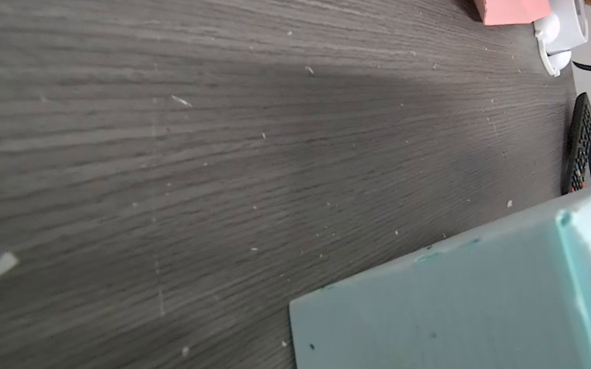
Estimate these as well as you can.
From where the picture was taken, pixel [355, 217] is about 0.177 metres away.
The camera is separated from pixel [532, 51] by 0.413 metres.
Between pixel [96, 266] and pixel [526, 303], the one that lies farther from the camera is pixel [96, 266].
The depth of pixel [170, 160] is 0.128 metres.
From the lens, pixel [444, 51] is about 0.263 metres away.
